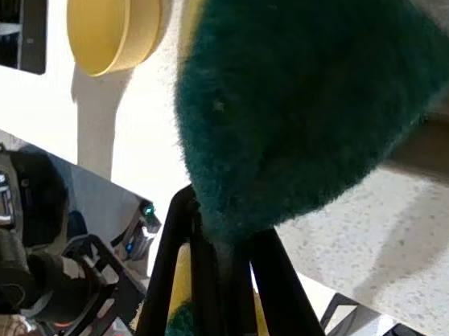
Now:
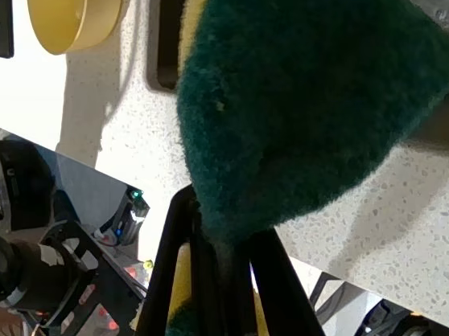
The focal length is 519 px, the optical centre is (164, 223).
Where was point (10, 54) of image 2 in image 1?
[41, 70]
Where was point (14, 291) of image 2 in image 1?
[37, 302]
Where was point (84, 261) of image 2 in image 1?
[104, 275]
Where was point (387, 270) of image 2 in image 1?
[411, 299]
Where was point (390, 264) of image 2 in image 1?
[415, 294]
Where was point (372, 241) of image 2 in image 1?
[397, 270]
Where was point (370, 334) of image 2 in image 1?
out of view
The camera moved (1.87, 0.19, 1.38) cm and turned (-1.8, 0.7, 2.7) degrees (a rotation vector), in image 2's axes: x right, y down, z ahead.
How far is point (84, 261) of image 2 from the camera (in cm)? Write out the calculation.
Match in image 1: (104, 275)
Lens distortion: small
Without the rotation = (104, 275) rotated by (1.8, -0.7, -2.7) degrees = (100, 262)
Disparity in x = 100 - 84 = 16 px
Pixels from centre = 100 - 164 = -64 px
Depth = (focal length · move right - pixels from centre · move ahead) / disparity = (519 · 1.87 - (-64) · 1.38) / 16 = (970.53 - (-88.32)) / 16 = 1058.85 / 16 = 66.2 cm
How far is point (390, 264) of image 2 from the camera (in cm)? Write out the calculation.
Match in image 1: (415, 294)
Lens distortion: small
Without the rotation = (415, 294) rotated by (1.8, -0.7, -2.7) degrees = (409, 265)
Disparity in x = 409 - 390 = 19 px
Pixels from centre = 409 - 164 = 245 px
Depth = (focal length · move right - pixels from centre · move ahead) / disparity = (519 · 1.87 - 245 · 1.38) / 19 = (970.53 - 338.1) / 19 = 632.43 / 19 = 33.3 cm
